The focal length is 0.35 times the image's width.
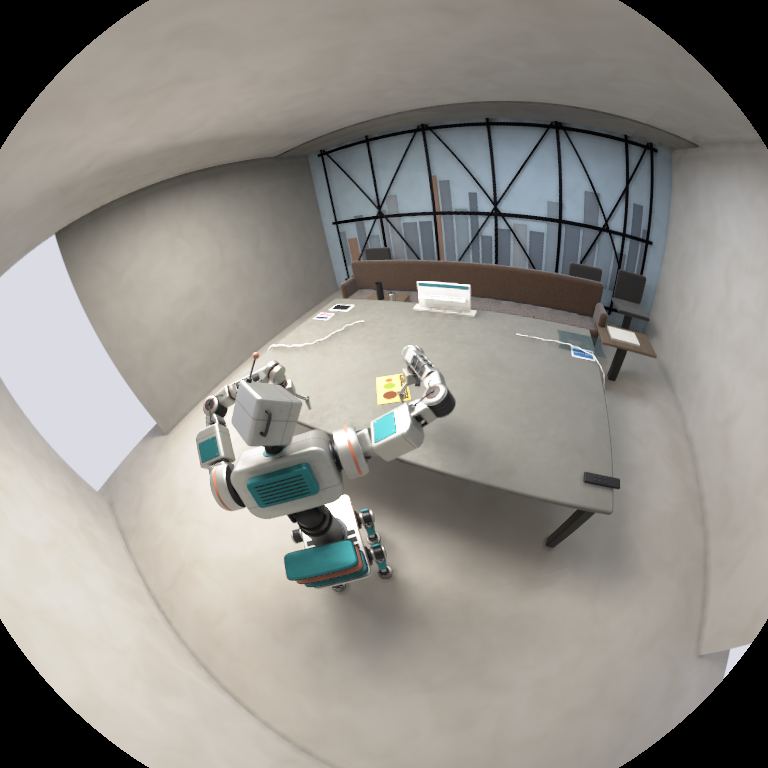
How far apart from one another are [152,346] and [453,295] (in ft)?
11.41

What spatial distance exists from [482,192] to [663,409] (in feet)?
12.03

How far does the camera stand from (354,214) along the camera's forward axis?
4.18 meters

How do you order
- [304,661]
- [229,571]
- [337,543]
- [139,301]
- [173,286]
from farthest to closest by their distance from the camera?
[173,286] > [139,301] > [229,571] > [304,661] > [337,543]

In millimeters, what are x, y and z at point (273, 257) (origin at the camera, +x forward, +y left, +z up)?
(3833, 1796, 2056)

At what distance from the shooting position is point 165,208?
204.7 cm

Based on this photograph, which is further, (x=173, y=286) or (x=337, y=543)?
(x=173, y=286)

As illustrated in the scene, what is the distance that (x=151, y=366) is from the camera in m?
2.49

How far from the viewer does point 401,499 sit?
1.89 meters

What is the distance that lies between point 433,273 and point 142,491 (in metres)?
4.48

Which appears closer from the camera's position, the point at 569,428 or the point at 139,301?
the point at 569,428

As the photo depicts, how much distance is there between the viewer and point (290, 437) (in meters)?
0.86

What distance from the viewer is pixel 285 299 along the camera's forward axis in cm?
430.6

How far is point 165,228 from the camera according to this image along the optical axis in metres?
2.16

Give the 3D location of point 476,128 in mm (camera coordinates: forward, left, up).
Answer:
(2390, -1270, 3508)

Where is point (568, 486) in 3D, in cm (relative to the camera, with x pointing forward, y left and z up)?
(99.9, -86.0, -47.8)

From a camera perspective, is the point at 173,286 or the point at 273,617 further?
the point at 173,286

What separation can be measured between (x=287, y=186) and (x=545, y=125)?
408.4 centimetres

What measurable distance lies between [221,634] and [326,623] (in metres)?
0.85

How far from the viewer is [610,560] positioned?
1.12 m

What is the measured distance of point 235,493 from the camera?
0.89m

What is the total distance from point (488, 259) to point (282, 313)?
3492 millimetres

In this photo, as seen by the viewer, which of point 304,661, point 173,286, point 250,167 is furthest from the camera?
point 250,167
